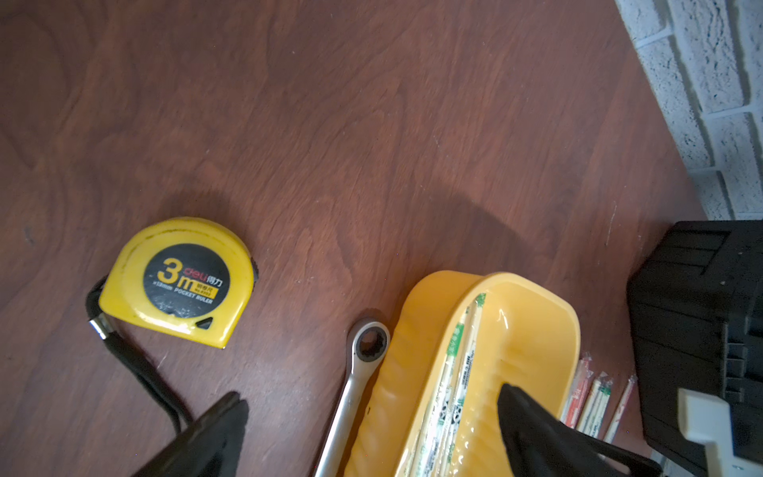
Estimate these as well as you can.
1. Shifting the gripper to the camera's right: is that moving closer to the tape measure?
no
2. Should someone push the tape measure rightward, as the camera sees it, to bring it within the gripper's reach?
yes
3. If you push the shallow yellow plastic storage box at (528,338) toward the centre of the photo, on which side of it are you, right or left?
right
